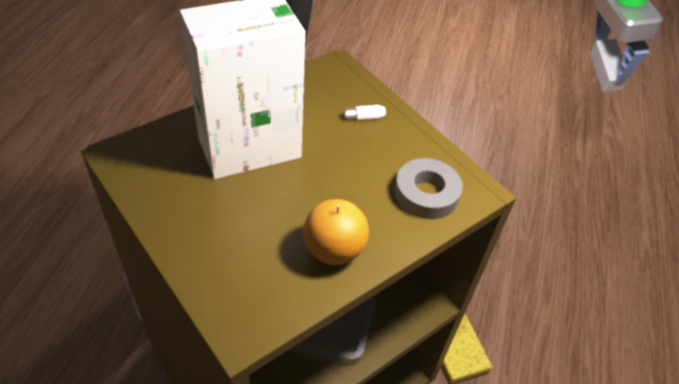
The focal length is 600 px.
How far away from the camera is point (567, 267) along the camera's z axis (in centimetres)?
113.9

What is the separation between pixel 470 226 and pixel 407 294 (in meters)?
0.23

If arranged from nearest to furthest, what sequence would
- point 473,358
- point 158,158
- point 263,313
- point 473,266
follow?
point 263,313, point 158,158, point 473,266, point 473,358

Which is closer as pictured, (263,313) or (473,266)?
(263,313)

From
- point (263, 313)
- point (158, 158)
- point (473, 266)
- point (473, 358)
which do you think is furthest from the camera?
point (473, 358)

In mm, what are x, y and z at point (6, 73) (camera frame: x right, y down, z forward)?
(-756, -269, 1393)

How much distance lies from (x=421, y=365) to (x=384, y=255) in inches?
17.74

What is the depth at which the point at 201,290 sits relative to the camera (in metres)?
0.53

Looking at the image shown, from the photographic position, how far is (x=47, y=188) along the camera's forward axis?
3.874ft

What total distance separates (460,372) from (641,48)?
564 mm

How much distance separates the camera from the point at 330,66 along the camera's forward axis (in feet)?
2.48

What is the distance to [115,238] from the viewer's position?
0.72m

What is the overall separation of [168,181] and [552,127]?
3.431 feet

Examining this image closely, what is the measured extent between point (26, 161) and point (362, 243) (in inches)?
37.34

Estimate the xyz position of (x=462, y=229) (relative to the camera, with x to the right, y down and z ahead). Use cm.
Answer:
(12.3, 3.8, 59.8)

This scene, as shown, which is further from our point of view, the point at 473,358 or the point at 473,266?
the point at 473,358

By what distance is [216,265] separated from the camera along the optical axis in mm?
551

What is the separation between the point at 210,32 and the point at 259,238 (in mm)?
192

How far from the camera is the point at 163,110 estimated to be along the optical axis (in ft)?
4.43

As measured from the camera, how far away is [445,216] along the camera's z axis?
23.91 inches

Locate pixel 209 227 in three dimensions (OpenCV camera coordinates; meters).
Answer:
(-0.124, 0.034, 0.579)

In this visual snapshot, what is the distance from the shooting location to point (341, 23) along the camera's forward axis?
1620 millimetres
